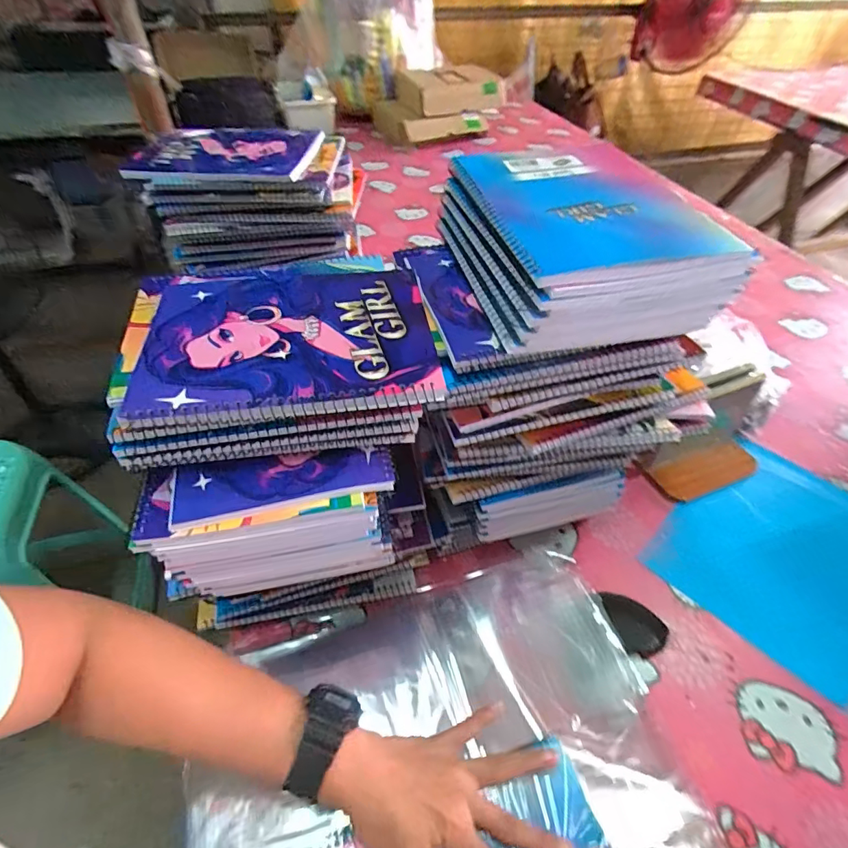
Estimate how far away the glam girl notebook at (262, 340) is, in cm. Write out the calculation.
Edges: (116, 410), (442, 370)
Actual size ≈ 23.9 cm
Size in the image = sqrt((442 - 116)^2 + (410 - 370)^2) = 328 px
Focal length ≈ 490 px
Distance = focal length * actual size / size in the image = 490 * 23.9 / 328 = 35.7 cm
